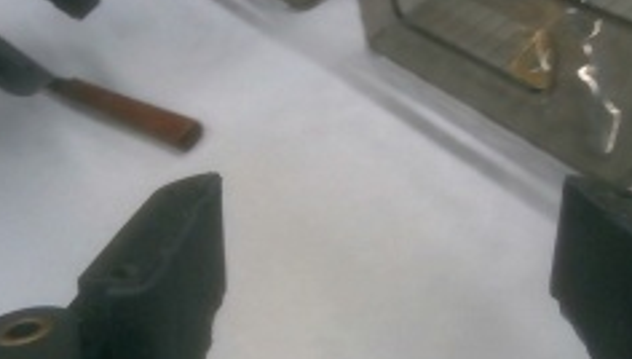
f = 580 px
### Quick one: depth of the point at 424,30? I need it in m. No need to be exact.
That's 0.25m.

### How far back from the lens is the point at 159,95? I need it in m. No need to be exact.
Estimated at 0.32m.

### Can you estimate how far the point at 528,354 is from the point at 151,119? I need it in m. No need to be exact.
It comes to 0.20m.

### I want to know how far the point at 151,119 is from the camera. I need it in m. No need to be exact.
It's 0.29m away.

### From the viewpoint of this shot, is the point at 263,137 under 0.62m away? Answer yes or no.
yes

### Find out if the point at 293,202 is farther than 0.13m from the camera
Answer yes or no.
yes

### Checking: how far is the point at 528,304 from my camera right now? I need it in m. No need to be exact.
Maybe 0.20m.

